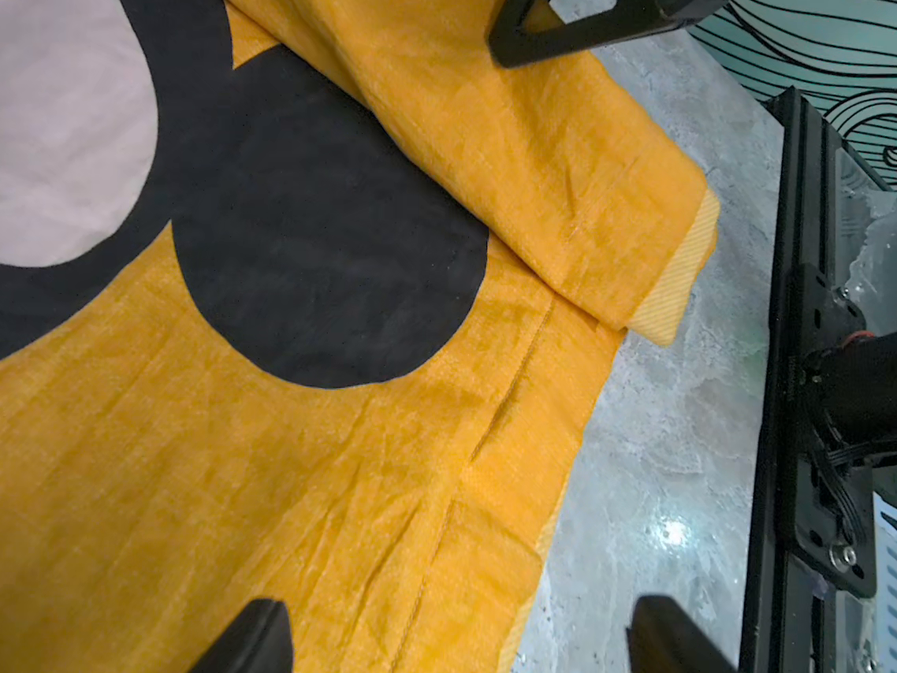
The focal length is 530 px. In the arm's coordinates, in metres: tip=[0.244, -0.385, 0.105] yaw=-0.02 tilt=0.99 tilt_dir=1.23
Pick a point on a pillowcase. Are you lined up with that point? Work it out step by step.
Pillowcase: pixel (121, 454)
Where the gripper would land if it went straight down: (338, 604)
Offset right in the image: about -0.070 m
Offset up in the image: about 0.040 m
Image right, in the arm's axes = (cos(yaw), sin(yaw)) = (cos(-0.02), sin(-0.02)) = (1.000, -0.020)
Image up, in the arm's axes = (-sin(yaw), cos(yaw)) = (0.020, 1.000)
Move = offset right * image right + offset up * image up = -0.070 * (1.000, -0.020) + 0.040 * (0.020, 1.000) = (-0.069, 0.041) m
New position = tip + move = (0.244, -0.385) + (-0.069, 0.041) = (0.175, -0.344) m
Length of the move = sqrt((-0.069)^2 + 0.041^2) = 0.080 m
Lined up (within 0.02 m)? 0.080 >= 0.02, so no
